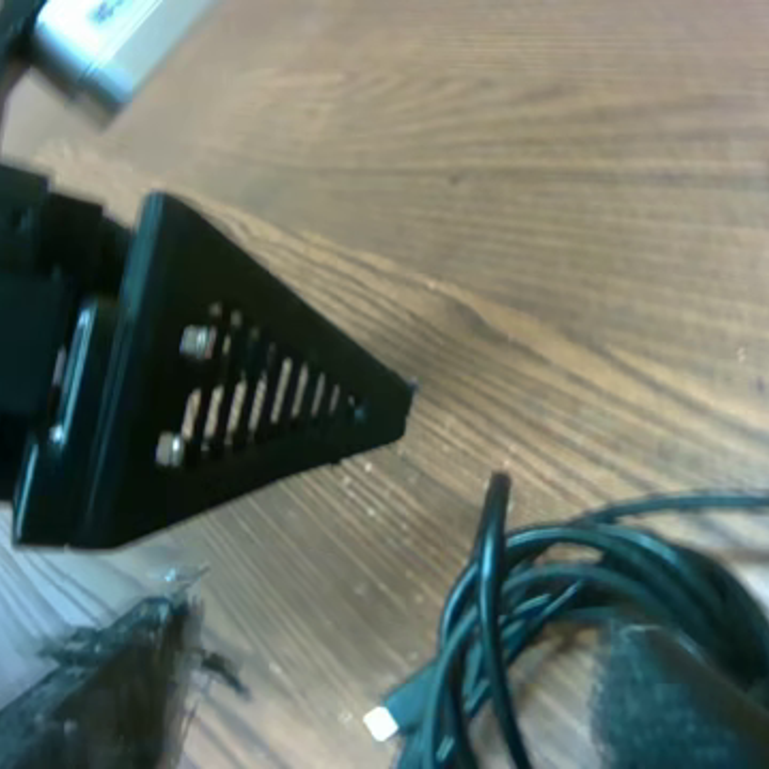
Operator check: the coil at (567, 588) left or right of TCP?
Right.
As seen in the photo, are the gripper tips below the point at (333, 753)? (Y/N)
N.
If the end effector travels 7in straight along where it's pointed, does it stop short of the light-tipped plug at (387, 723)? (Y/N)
N.
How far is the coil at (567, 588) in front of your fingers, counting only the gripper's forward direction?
About 0.074m.
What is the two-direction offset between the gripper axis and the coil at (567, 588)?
0.044m to the right; 0.056m down.
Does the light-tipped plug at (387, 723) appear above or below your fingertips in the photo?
Below.
